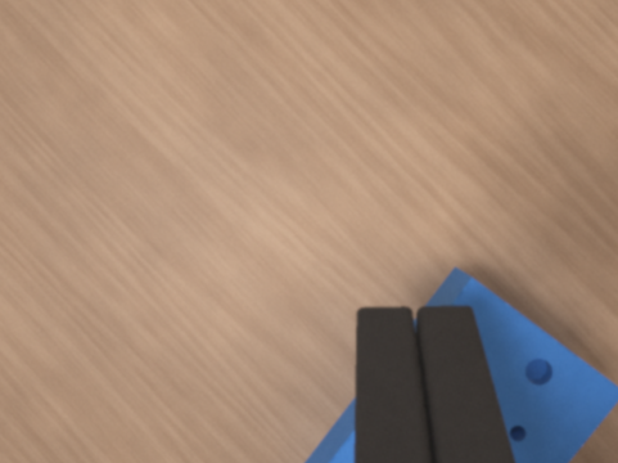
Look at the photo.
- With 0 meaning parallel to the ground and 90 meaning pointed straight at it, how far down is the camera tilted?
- ~81°
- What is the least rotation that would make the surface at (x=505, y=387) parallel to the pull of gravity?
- ~90°
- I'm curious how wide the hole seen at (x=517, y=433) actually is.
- ~0.4cm
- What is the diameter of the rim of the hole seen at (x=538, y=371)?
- ~0.7cm
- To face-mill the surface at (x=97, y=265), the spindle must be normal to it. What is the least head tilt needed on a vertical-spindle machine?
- ~0°
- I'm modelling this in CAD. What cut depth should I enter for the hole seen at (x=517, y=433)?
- ~0.6cm
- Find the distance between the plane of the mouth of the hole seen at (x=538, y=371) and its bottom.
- ~0.5cm
